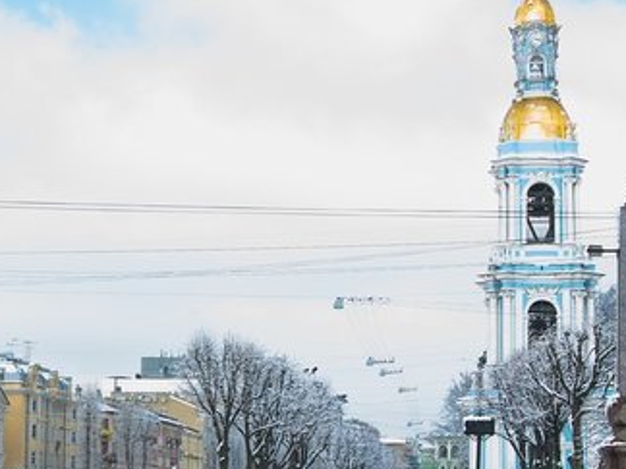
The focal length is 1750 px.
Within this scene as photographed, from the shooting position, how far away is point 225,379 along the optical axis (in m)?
74.9

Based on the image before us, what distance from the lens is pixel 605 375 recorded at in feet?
214

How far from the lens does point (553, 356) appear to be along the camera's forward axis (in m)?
65.5

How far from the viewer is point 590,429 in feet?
241

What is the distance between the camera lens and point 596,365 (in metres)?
63.7

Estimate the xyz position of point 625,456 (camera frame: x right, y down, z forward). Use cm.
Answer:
(313, 224, 1781)

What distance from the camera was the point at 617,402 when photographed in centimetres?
1828

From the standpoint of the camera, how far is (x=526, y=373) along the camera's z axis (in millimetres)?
70491

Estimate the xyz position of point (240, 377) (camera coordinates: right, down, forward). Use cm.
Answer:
(-313, 618, 7538)

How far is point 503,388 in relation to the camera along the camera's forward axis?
75.1 m

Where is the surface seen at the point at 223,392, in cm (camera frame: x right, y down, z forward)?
(-380, 672, 7387)

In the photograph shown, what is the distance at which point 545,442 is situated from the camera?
65979 millimetres
